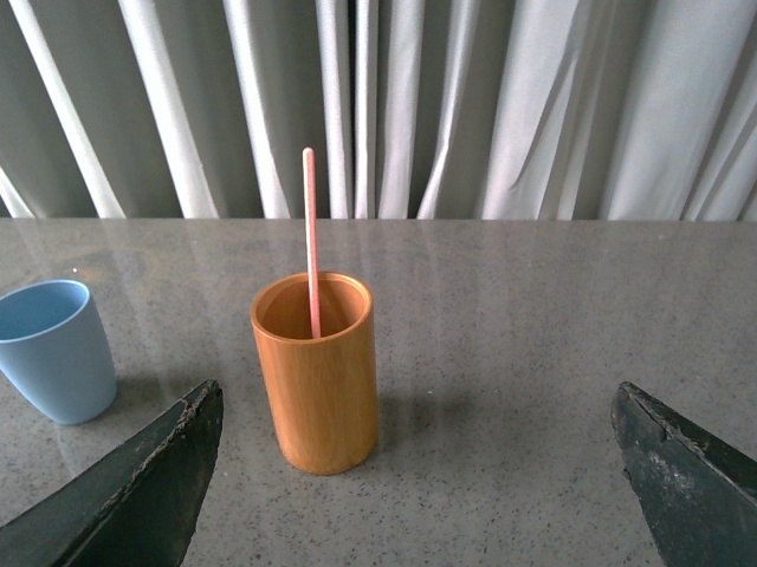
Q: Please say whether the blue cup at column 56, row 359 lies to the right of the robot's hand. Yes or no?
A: No
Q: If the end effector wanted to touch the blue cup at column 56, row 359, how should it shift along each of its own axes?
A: Left: 24.7cm / down: 14.9cm / forward: 19.6cm
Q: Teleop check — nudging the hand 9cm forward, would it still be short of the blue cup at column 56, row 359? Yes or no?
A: Yes
